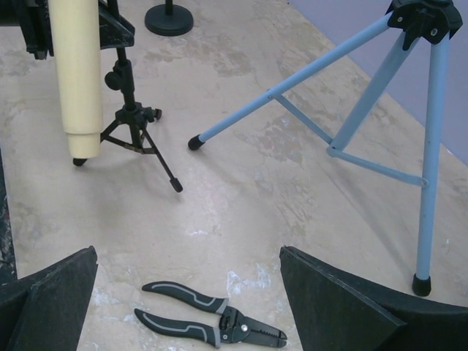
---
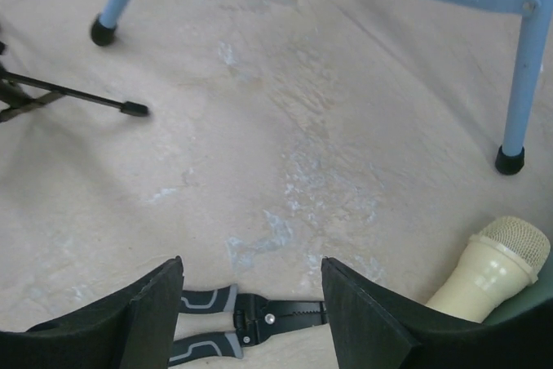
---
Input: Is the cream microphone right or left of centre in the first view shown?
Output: left
